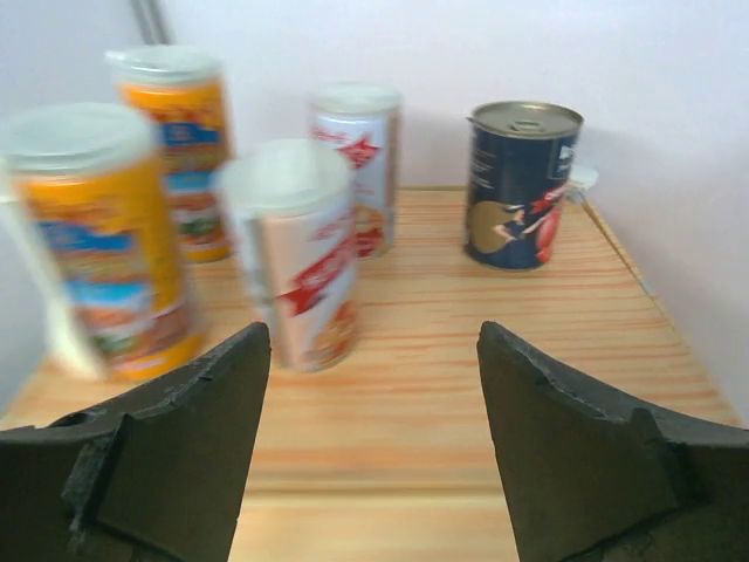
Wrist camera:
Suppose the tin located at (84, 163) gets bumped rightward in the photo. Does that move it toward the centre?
Yes.
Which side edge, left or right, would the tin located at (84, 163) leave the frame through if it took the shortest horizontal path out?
Left.
